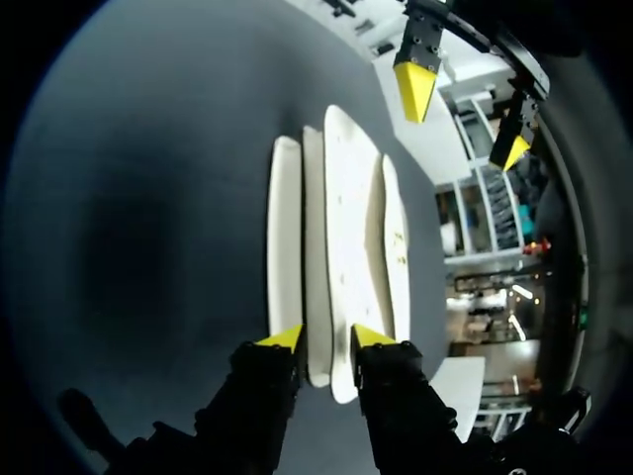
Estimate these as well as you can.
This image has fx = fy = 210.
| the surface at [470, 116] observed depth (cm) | 235 |
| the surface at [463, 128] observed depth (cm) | 224 |
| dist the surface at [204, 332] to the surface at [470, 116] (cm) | 396 |
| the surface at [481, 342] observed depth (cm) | 287 |
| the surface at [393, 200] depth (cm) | 18 |
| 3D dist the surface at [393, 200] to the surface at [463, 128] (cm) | 328 |
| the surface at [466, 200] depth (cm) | 248 |
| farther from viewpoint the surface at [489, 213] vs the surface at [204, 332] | surface at [489, 213] |
